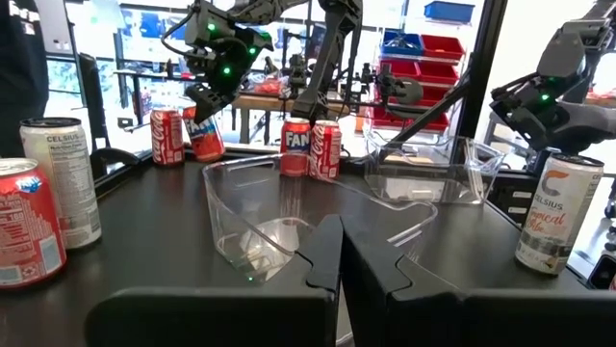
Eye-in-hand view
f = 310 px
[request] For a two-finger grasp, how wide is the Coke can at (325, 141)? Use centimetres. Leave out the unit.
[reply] 6.3
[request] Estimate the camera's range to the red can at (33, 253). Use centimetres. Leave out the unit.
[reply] 31.1
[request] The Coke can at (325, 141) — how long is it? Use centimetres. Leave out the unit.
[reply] 12.9
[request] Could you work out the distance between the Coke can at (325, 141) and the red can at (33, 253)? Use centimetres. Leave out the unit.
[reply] 49.8
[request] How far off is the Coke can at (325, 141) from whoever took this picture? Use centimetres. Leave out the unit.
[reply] 66.8
